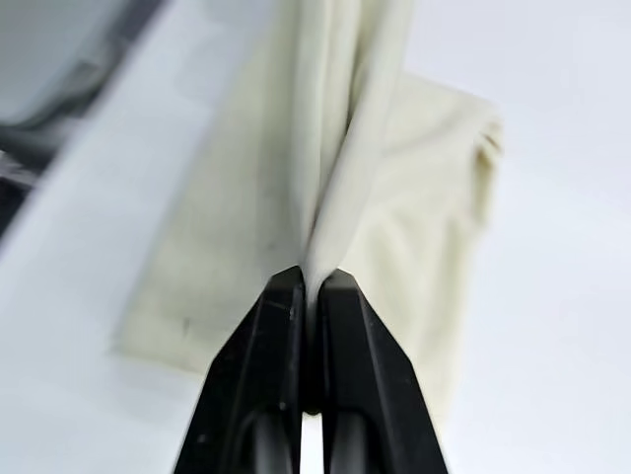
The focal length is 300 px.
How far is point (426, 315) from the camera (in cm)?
17.1
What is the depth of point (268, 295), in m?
0.071
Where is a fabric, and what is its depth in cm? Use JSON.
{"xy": [345, 162], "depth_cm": 9.8}
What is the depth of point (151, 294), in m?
0.151
